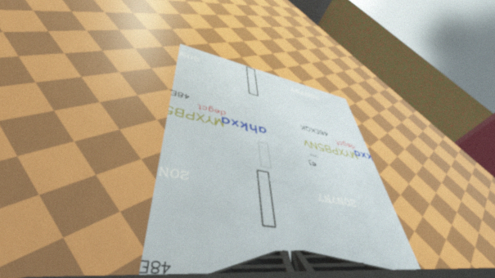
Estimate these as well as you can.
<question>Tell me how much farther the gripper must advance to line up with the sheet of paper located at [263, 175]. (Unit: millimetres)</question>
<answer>Looks like 120 millimetres.</answer>
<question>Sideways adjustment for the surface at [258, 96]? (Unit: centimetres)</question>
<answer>Around 1.2 centimetres to the left.</answer>
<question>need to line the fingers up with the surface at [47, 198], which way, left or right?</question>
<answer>Confirmed: left.</answer>
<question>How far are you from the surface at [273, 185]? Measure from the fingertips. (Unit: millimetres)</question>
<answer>About 116 millimetres.</answer>
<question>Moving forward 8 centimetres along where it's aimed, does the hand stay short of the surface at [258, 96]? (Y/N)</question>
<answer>Y</answer>
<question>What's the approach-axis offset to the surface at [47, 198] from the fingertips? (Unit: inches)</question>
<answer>1.9 inches.</answer>
